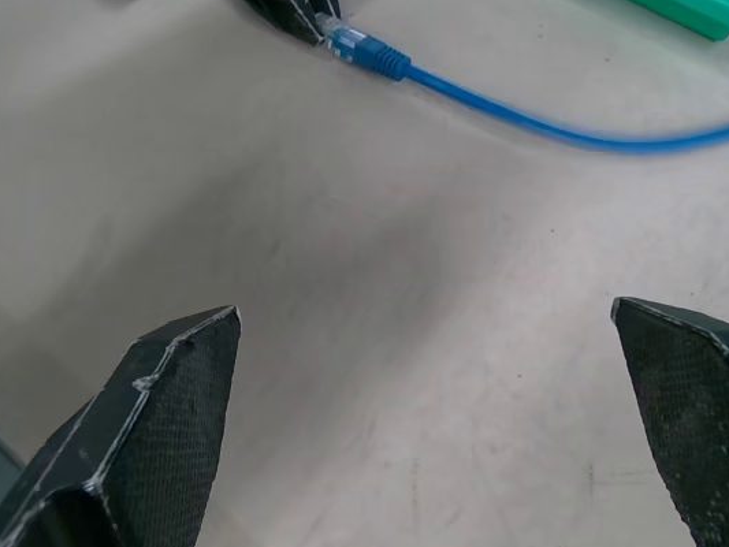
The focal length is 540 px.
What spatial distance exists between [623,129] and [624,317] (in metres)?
0.134

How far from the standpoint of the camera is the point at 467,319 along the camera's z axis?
0.170 metres

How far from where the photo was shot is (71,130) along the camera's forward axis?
182 mm

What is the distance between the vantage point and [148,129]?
0.609ft

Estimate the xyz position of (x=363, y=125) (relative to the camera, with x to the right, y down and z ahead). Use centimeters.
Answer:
(0.0, -5.4, 19.6)

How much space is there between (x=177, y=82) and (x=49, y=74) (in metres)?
0.044

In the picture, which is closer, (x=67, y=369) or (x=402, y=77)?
(x=67, y=369)

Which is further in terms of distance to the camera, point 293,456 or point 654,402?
point 293,456

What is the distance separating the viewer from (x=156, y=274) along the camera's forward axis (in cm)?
16.5

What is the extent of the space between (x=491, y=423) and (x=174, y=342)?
109 millimetres

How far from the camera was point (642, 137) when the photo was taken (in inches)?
8.01

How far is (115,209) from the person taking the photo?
173 mm

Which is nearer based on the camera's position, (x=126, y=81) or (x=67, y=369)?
(x=67, y=369)

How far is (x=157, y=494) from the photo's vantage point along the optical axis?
0.067 meters

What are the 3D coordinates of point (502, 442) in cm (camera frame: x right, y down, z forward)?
(4.0, 4.9, 15.6)

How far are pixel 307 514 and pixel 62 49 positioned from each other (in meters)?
0.181

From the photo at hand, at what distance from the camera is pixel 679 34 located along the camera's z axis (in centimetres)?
22.6
